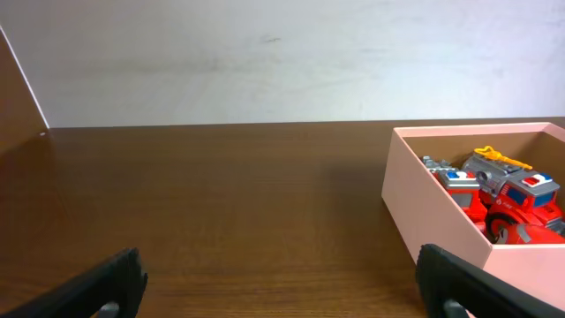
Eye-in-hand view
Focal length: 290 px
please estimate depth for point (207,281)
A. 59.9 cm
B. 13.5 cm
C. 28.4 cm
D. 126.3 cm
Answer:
C
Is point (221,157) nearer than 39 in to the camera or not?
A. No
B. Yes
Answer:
B
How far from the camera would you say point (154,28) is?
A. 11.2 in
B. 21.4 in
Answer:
B
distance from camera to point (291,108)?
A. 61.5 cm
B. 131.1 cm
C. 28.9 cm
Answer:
A
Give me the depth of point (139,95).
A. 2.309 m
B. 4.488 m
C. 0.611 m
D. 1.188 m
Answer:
C
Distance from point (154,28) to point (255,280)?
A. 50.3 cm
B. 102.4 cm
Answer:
A
